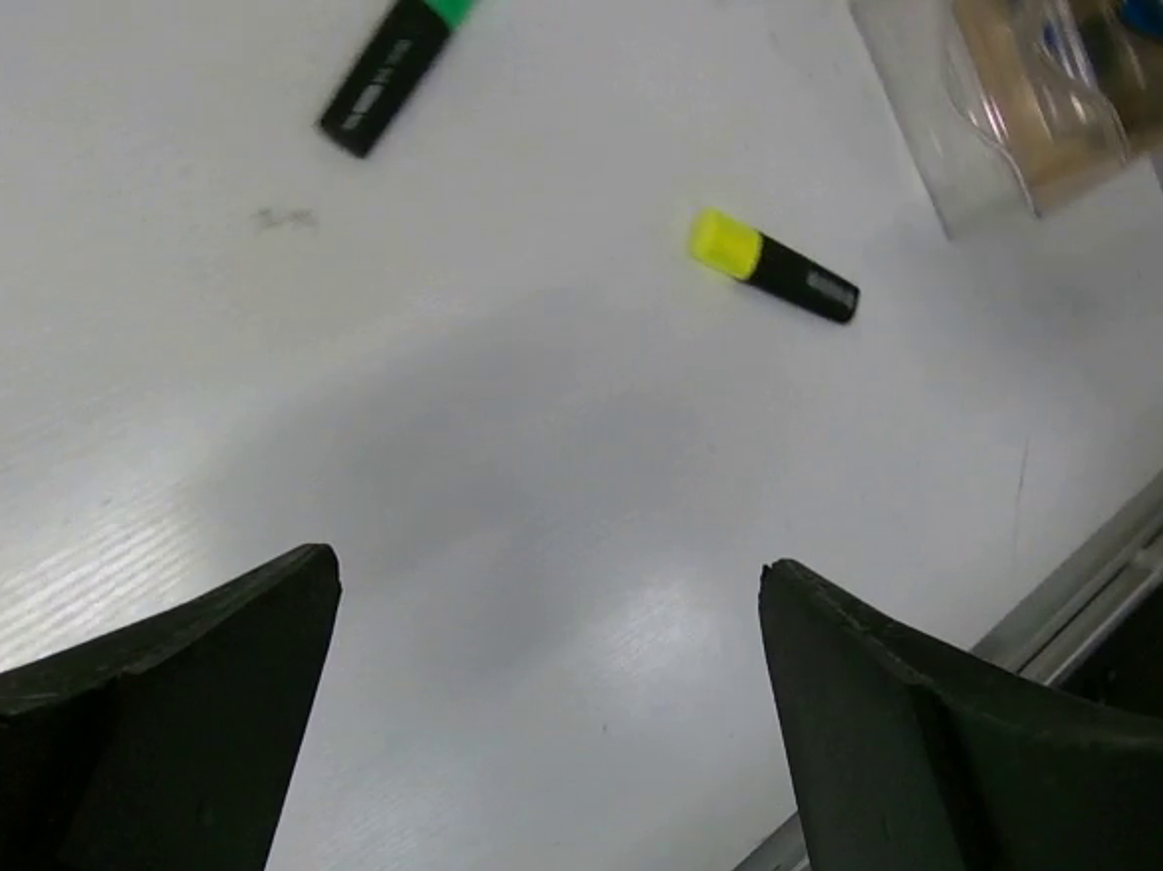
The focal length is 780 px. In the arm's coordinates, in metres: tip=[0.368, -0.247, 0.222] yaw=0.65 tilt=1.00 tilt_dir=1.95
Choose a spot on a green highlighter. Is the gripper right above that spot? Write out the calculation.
Green highlighter: pixel (419, 28)
Going straight down, the gripper lands at: (380, 548)
Error right in the picture ≈ 0.007 m
Error up in the picture ≈ 0.226 m
Picture right, in the arm's axes = (cos(yaw), sin(yaw)) = (cos(0.65), sin(0.65)) = (0.796, 0.605)
Picture up, in the arm's axes = (-sin(yaw), cos(yaw)) = (-0.605, 0.796)
Move = error right × picture right + error up × picture up = 0.007 × (0.796, 0.605) + 0.226 × (-0.605, 0.796) = (-0.131, 0.184) m
Goal = tip + move = (0.368, -0.247) + (-0.131, 0.184) = (0.237, -0.063) m
Distance to move = √((-0.131)² + 0.184²) = 0.226 m
Lined up (within 0.02 m)? 0.226 ≥ 0.02, so no
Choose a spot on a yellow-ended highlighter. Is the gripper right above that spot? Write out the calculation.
Yellow-ended highlighter: pixel (727, 247)
Going straight down, the gripper lands at: (380, 548)
Error right in the picture ≈ 0.165 m
Error up in the picture ≈ 0.153 m
Picture right, in the arm's axes = (cos(yaw), sin(yaw)) = (cos(0.65), sin(0.65)) = (0.796, 0.605)
Picture up, in the arm's axes = (-sin(yaw), cos(yaw)) = (-0.605, 0.796)
Move = error right × picture right + error up × picture up = 0.165 × (0.796, 0.605) + 0.153 × (-0.605, 0.796) = (0.039, 0.222) m
Goal = tip + move = (0.368, -0.247) + (0.039, 0.222) = (0.407, -0.025) m
Distance to move = √(0.039² + 0.222²) = 0.225 m
Lined up (within 0.02 m)? 0.225 ≥ 0.02, so no
